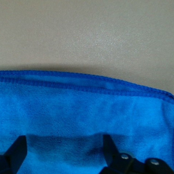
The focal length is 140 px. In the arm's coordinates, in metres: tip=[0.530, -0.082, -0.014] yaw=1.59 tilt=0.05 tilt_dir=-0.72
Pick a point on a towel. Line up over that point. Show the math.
Towel: pixel (65, 116)
Going straight down, the gripper lands at: (64, 138)
Gap right in the image ~ 0.003 m
Gap up in the image ~ 0.031 m
Image right, in the arm's axes = (cos(yaw), sin(yaw)) = (cos(1.59), sin(1.59)) = (-0.019, 1.000)
Image up, in the arm's axes = (-sin(yaw), cos(yaw)) = (-1.000, -0.019)
Move = gap right * image right + gap up * image up = 0.003 * (-0.019, 1.000) + 0.031 * (-1.000, -0.019) = (-0.031, 0.002) m
New position = tip + move = (0.530, -0.082) + (-0.031, 0.002) = (0.499, -0.080) m
Length of the move = sqrt((-0.031)**2 + 0.002**2) = 0.031 m
Lined up to begin with (within 0.02 m)? 0.031 >= 0.02, so no
